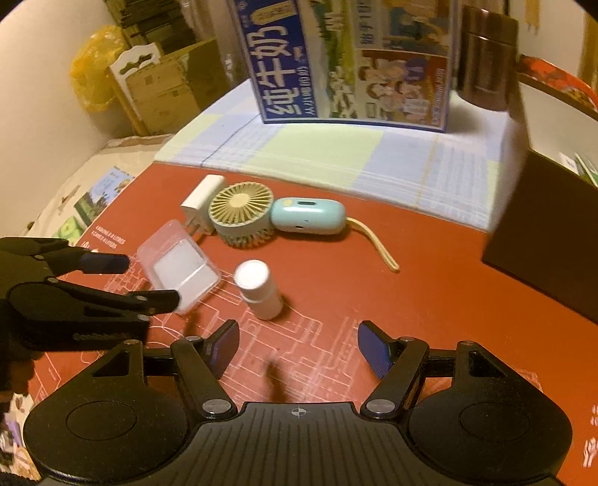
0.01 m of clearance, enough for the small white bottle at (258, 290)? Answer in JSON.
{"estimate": false}
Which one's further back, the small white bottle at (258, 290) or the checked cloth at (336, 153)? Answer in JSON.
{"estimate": "checked cloth"}
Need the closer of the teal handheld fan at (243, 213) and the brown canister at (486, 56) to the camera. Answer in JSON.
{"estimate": "teal handheld fan"}
